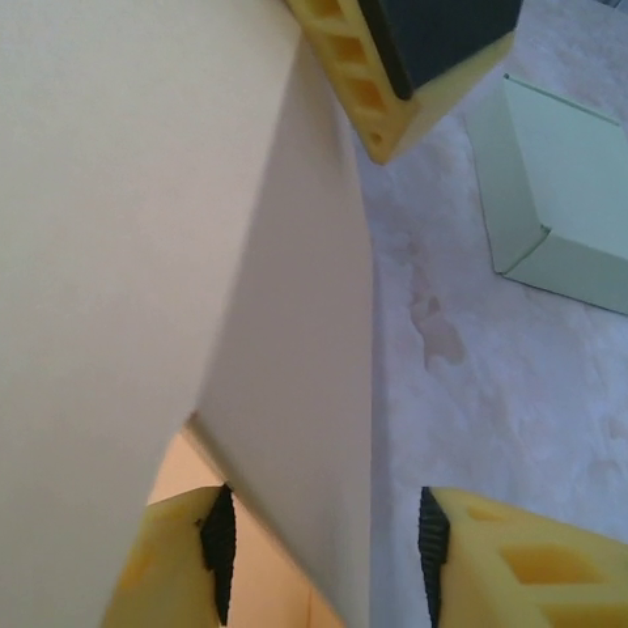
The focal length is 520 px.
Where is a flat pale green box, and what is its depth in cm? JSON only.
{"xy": [581, 209], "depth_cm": 29.3}
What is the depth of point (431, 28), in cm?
9.5
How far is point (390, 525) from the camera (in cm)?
20.1
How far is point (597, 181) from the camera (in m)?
0.32
